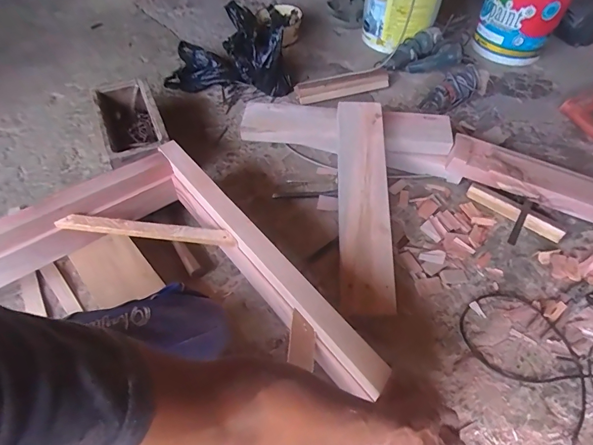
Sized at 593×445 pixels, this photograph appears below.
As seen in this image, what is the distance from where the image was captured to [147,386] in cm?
24.3

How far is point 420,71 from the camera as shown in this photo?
135.1cm

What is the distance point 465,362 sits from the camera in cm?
72.6

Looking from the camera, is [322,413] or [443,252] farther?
[443,252]

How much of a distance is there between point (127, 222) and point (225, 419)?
566mm

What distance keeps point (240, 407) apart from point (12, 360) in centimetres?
16.5

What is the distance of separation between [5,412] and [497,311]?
840mm

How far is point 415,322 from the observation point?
79.5 centimetres

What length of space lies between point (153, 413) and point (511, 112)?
4.472 ft

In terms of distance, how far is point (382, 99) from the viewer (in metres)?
1.294

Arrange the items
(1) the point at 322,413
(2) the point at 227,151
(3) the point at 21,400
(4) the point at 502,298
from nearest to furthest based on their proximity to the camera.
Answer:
(3) the point at 21,400, (1) the point at 322,413, (4) the point at 502,298, (2) the point at 227,151

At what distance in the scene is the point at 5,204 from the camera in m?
0.994

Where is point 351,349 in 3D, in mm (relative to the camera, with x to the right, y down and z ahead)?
(92, 209, 624)

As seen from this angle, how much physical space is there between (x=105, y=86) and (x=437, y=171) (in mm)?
946

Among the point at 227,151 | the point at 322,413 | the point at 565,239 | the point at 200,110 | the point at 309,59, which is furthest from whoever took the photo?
the point at 309,59

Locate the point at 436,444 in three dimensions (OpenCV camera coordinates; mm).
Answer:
(175, 275, 461)

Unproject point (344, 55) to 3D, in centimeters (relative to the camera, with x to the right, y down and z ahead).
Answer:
(18.8, -63.5, 147.0)

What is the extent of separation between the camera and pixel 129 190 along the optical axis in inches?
32.83

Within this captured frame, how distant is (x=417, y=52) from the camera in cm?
137.1

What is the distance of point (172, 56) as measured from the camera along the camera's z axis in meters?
1.401

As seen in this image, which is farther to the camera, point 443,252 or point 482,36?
point 482,36

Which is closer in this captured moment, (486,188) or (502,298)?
(502,298)

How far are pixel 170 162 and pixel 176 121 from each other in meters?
0.434
